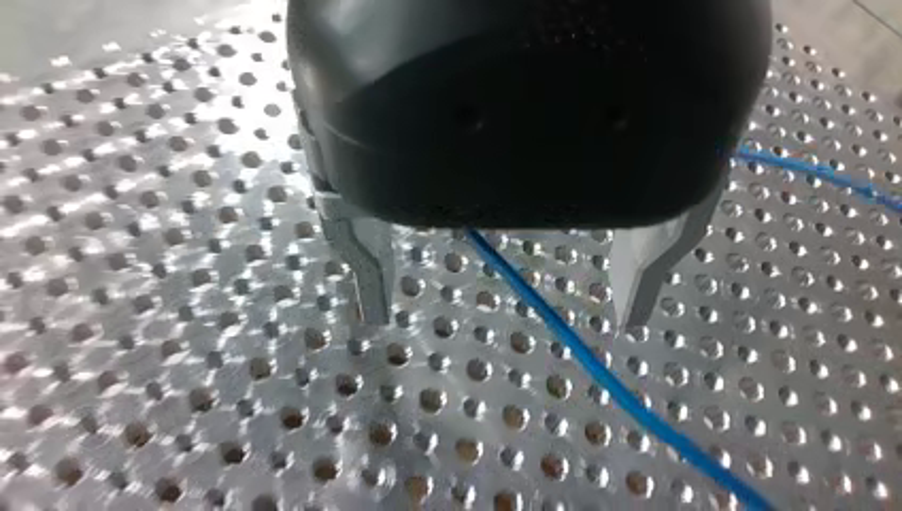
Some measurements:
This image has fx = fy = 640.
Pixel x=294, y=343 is 0.0 centimeters above the table.
